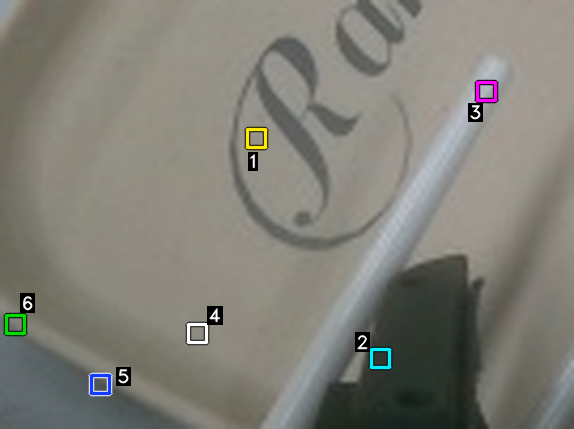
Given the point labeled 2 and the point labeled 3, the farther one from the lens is the point labeled 3.
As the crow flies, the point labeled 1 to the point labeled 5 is 5 centimeters.
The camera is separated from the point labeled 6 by 14 centimeters.
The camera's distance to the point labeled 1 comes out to 15 centimeters.
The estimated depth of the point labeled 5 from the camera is 15 centimeters.
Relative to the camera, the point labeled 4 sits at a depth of 14 centimeters.
